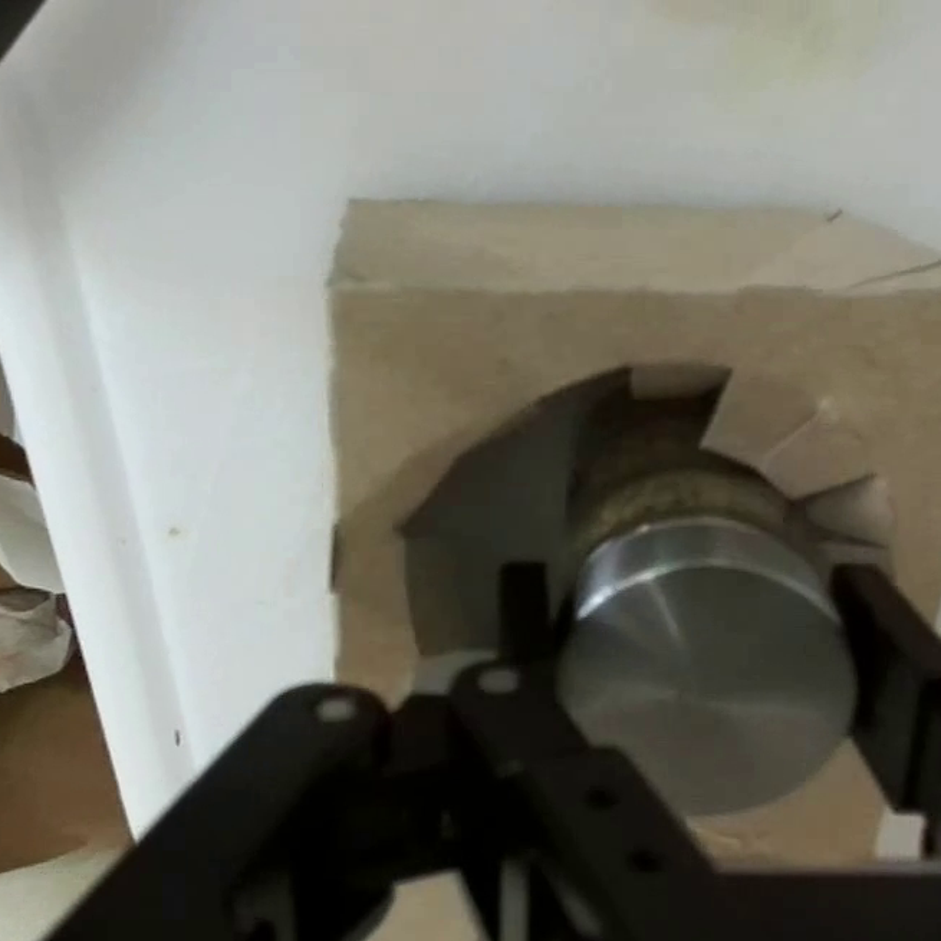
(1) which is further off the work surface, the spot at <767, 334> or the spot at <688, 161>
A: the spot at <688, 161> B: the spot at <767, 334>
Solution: B
